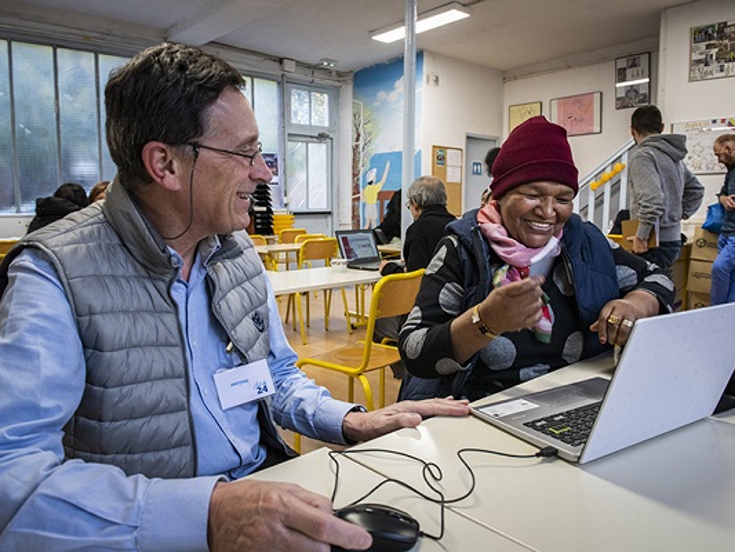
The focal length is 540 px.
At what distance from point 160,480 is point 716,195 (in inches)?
246

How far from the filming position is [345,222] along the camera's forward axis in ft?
30.2

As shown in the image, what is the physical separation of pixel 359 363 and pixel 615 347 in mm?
1301

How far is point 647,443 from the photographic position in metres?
0.94

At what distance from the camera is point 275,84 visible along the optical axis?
8310 mm

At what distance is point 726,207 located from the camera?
455cm

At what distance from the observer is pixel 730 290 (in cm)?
447

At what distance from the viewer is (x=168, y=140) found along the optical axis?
38.1 inches

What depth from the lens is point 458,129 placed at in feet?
26.1

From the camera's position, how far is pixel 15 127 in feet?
19.7

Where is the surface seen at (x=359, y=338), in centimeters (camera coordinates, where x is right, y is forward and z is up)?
(-7, 468, -54)

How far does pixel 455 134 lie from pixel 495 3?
2292mm

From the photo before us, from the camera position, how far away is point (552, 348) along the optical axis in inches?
55.2

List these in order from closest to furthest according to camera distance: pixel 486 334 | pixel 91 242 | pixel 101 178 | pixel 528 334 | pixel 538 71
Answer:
pixel 91 242, pixel 486 334, pixel 528 334, pixel 101 178, pixel 538 71

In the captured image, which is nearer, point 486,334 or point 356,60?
point 486,334

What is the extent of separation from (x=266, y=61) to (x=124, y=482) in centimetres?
814

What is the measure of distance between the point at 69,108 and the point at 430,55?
4621mm

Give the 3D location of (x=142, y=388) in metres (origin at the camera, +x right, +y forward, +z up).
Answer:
(-0.37, 0.90, -0.18)

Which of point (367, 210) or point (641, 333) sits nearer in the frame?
point (641, 333)

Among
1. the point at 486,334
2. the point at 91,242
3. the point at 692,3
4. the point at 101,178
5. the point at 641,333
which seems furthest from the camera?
the point at 101,178

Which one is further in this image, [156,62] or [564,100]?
[564,100]

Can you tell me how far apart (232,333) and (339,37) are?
6.86 metres

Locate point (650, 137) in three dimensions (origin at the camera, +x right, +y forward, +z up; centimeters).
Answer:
(184, 350, 90)
